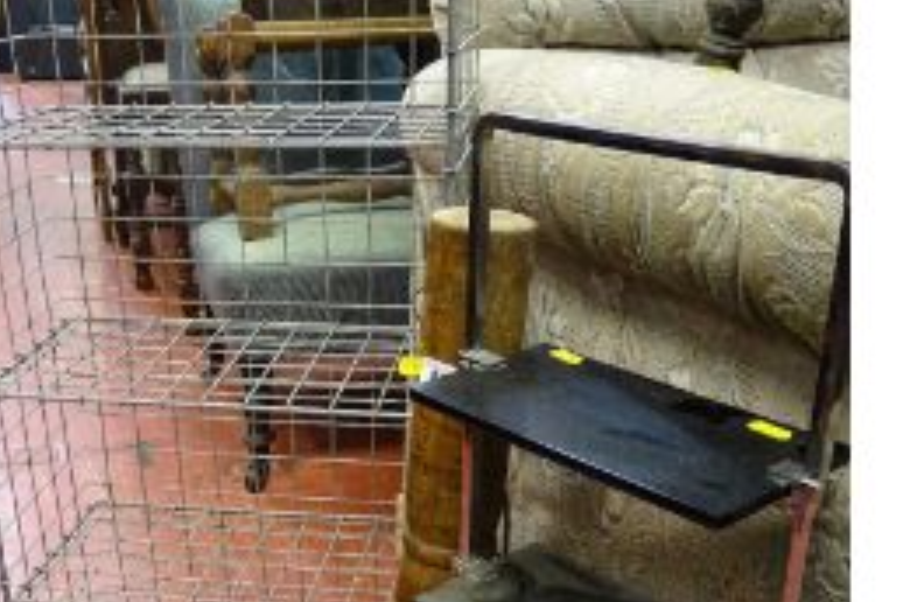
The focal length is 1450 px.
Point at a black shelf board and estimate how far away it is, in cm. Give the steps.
Position in the image: (628, 432)
Edge pixels: (414, 386), (841, 460)
Apparent span = √((841 - 414)² + (460 - 386)²) = 433 px
Actual span ≈ 40.2 cm
Depth = focal length × actual span / apparent span = 1450 × 40.2 / 433 = 134.6 cm
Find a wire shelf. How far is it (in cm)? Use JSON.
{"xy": [211, 127], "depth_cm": 175.5}
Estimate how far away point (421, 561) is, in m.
1.65
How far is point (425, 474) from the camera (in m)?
1.62
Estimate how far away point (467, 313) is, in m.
1.55
